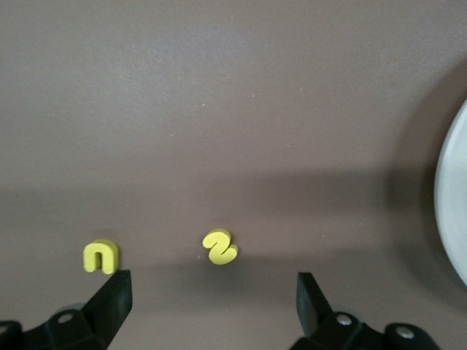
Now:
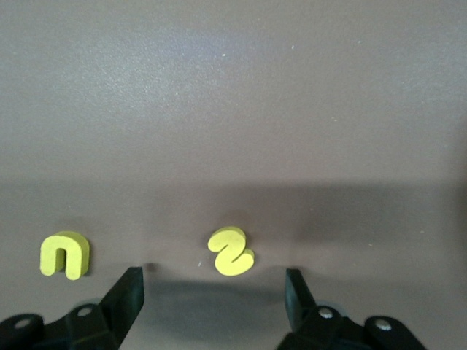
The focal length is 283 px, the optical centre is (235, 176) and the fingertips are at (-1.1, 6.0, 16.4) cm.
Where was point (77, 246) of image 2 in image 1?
[109, 250]
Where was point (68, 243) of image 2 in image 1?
[103, 248]
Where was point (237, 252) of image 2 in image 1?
[224, 247]
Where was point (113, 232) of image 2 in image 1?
[134, 237]
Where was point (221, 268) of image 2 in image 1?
[214, 259]
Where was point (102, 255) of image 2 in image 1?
[128, 255]
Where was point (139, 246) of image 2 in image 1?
[155, 245]
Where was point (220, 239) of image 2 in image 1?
[211, 238]
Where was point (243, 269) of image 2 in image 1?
[229, 259]
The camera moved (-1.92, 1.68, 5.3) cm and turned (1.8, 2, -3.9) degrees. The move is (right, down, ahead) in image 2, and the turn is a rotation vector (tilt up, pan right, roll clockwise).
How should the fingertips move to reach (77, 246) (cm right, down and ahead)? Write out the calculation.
Same point in image 1: (109, 250)
Lens distortion: small
With the camera's turn undone = (109, 250) rotated by (-1.8, -2, 3.9) degrees = (91, 252)
Shift in x = 91 - 77 = 14 px
Pixels from centre = 91 - 235 = -144 px
Depth = (focal length * move right - pixels from centre * move ahead) / shift = (283 * (-1.92) - (-144) * 5.3) / 14 = (-543.36 - (-763.2)) / 14 = 219.84 / 14 = 15.7 cm
Right of the camera = (x - centre x) * depth / focal length = (77 - 235) * 15.7 / 283 = -8.8 cm
Down from the camera = (y - centre y) * depth / focal length = (246 - 176) * 15.7 / 283 = 3.9 cm
From the fingertips = (right, down, depth) - fingertips = (-8.8, 3.9, 15.7) - (-1.1, 6.0, 16.4) = (-7.7, -2.1, -0.7) cm
Between the fingers? no
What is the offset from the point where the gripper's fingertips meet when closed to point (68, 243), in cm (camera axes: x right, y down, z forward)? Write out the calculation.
Same point in image 1: (103, 248)
Lens distortion: small
With the camera's turn undone = (103, 248) rotated by (-1.8, -2, 3.9) degrees = (85, 249)
Shift in x = 85 - 68 = 17 px
Pixels from centre = 85 - 235 = -150 px
Depth = (focal length * move right - pixels from centre * move ahead) / shift = (283 * (-1.92) - (-150) * 5.3) / 17 = (-543.36 - (-795)) / 17 = 251.64 / 17 = 14.8 cm
Right of the camera = (x - centre x) * depth / focal length = (68 - 235) * 14.8 / 283 = -8.7 cm
Down from the camera = (y - centre y) * depth / focal length = (243 - 176) * 14.8 / 283 = 3.5 cm
From the fingertips = (right, down, depth) - fingertips = (-8.7, 3.5, 14.8) - (-1.1, 6.0, 16.4) = (-7.6, -2.5, -1.6) cm
Between the fingers? no
